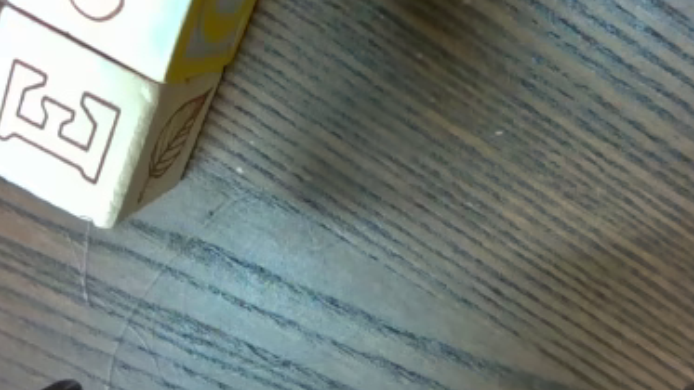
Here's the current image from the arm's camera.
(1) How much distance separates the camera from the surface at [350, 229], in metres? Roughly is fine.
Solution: 0.13 metres
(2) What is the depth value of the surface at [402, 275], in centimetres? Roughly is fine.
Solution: 14 centimetres
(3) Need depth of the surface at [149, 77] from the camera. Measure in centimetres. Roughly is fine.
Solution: 10 centimetres
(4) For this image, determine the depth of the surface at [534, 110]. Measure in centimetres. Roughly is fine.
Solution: 12 centimetres
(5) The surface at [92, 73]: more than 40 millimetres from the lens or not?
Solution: Yes
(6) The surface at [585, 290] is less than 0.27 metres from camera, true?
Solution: Yes
